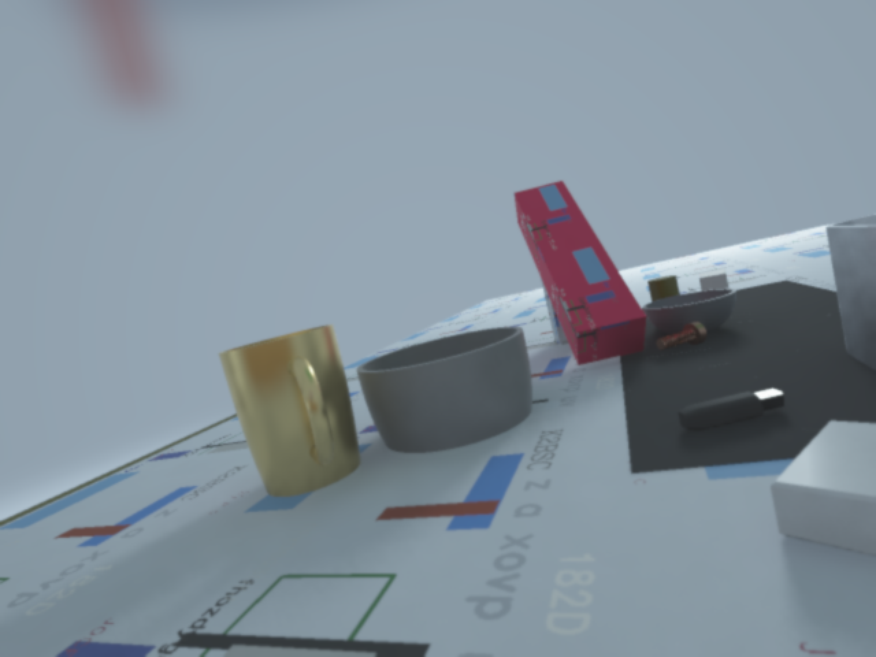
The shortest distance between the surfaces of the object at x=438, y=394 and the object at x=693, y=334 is 12 cm.
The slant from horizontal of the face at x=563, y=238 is 38 deg.
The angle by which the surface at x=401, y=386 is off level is 89 deg.
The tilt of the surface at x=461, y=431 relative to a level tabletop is 77 deg.
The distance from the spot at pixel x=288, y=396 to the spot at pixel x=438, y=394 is 9 cm.
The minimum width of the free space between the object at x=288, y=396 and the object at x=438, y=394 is 1 cm.
